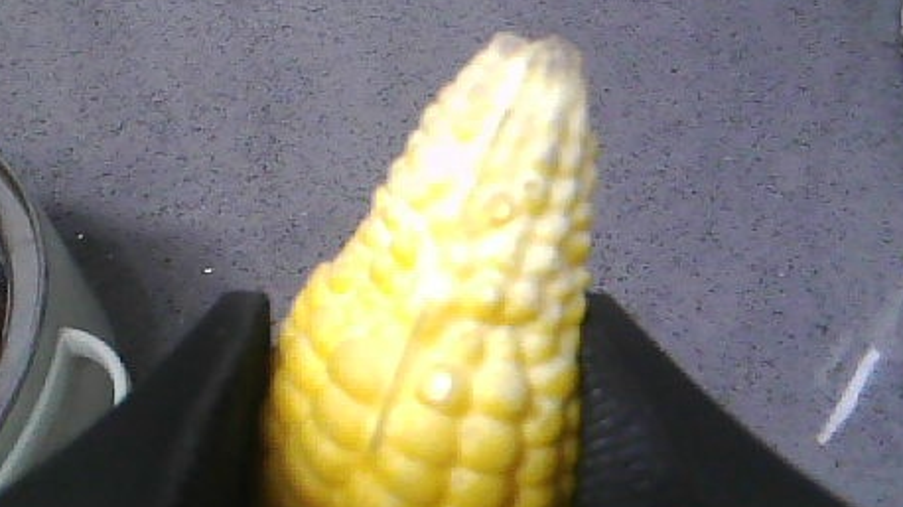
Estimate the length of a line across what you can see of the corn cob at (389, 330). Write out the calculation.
True size ≈ 3.2 cm
Opposite edges: (288, 318), (574, 354)
Size in the image = sqrt((574 - 288)^2 + (354 - 318)^2) = 288 px
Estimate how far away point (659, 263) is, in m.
0.538
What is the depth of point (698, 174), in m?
0.579
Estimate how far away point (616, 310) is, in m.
0.113
